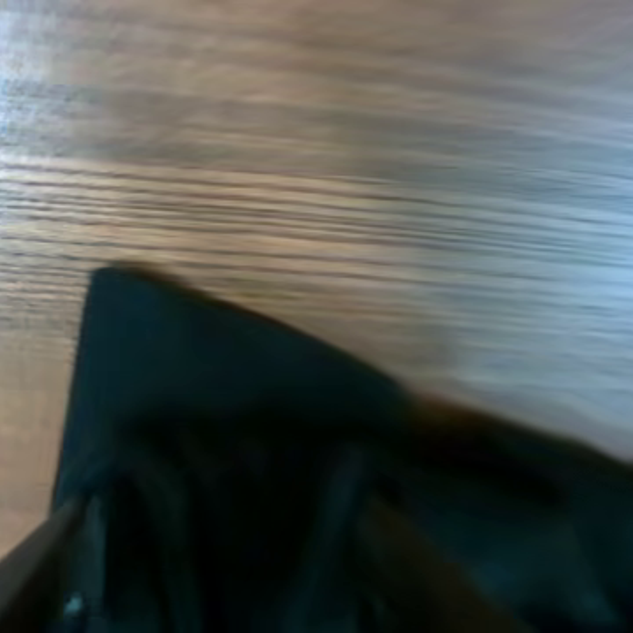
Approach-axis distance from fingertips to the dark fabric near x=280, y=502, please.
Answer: 0.04 m.
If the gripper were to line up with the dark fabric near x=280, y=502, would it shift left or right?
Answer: Pretty sure it's right.
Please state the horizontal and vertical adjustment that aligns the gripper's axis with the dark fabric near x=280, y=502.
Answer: Go 0.01 m to the right and 0.04 m down.
